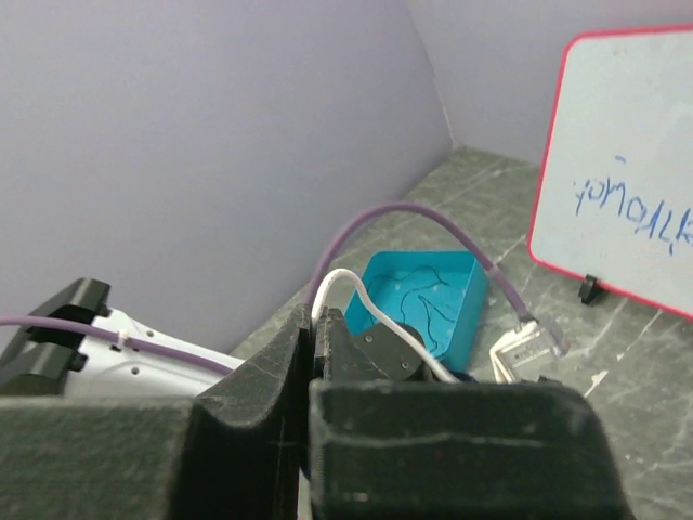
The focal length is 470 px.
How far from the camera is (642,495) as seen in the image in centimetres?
45.8

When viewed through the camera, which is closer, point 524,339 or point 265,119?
point 524,339

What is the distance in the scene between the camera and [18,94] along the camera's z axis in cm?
57.9

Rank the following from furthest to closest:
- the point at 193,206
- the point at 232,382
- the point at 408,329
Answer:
the point at 193,206
the point at 408,329
the point at 232,382

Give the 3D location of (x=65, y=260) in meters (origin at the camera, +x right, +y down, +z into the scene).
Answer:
(-0.413, 0.001, 0.679)

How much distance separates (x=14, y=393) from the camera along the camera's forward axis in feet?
1.037

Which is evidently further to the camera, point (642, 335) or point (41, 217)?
point (41, 217)

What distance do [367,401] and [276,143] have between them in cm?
79.5

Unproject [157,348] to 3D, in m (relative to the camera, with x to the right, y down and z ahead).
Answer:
(-0.146, 0.068, 0.361)

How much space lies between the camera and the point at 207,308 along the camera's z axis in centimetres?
83.4

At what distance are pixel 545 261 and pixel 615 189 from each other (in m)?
0.137

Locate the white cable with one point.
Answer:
[381, 314]

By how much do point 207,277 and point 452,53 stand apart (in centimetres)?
58.3

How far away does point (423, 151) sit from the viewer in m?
0.969

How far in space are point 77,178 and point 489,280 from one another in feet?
2.015

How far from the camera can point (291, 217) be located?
860 mm

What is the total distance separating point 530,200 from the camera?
78.7 cm

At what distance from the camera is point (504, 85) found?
779 mm
